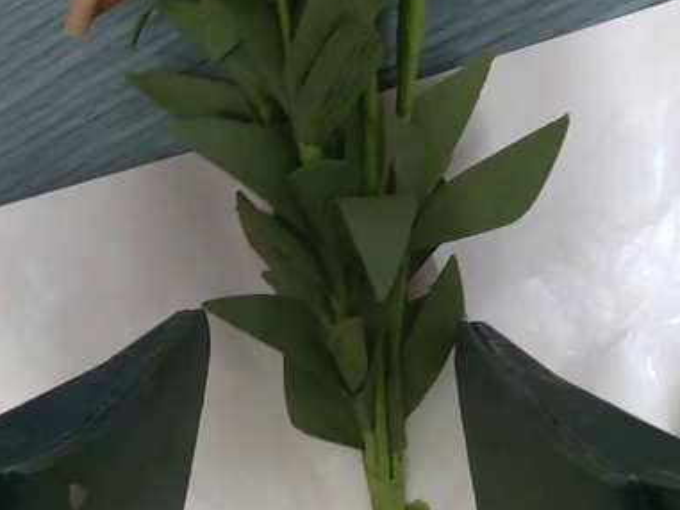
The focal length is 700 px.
[request] Would you say pixel (322, 416) is behind pixel (484, 459), depth-wise, from the camera's view?
[reply] Yes
[request] Estimate the distance from the camera to pixel (538, 435).
[reply] 0.089 m
[request] How far does the camera sit from pixel (675, 330)?
[reply] 0.149 m
[request] what is distance between pixel (265, 425) and pixel (675, 330)
[reply] 0.093 m
